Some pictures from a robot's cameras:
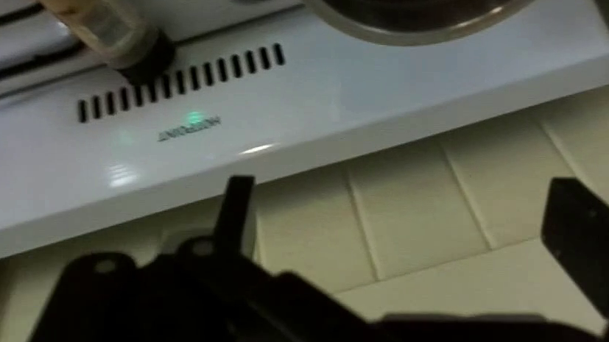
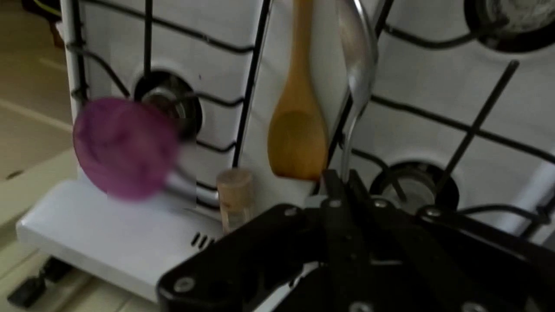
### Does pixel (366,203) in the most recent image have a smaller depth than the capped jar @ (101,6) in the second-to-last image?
yes

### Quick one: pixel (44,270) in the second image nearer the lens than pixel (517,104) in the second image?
no

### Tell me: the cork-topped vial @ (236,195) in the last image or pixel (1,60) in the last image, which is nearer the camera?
the cork-topped vial @ (236,195) in the last image

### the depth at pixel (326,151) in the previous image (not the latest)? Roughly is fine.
around 38cm

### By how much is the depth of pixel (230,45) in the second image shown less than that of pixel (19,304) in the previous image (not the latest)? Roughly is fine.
8cm

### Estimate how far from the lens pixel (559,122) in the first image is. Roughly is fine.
around 43cm

